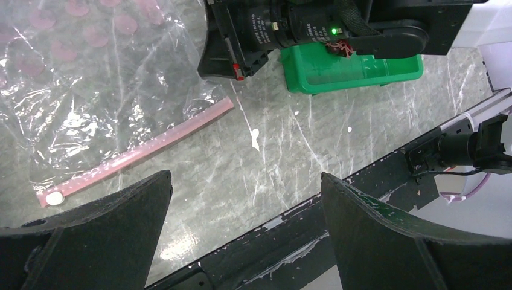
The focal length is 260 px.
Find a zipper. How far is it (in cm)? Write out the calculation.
Location: (139, 151)
Edge pixels: (39, 201), (233, 105)
Size in pixels = sqrt((233 - 39)^2 + (201 - 105)^2) = 216 px
Physical size ≈ 26.5 cm
Distance = focal length * physical size / size in pixels = 260 * 26.5 / 216 = 31.9 cm
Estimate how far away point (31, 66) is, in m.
0.30
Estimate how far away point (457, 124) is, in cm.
54.8
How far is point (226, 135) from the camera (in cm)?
37.9
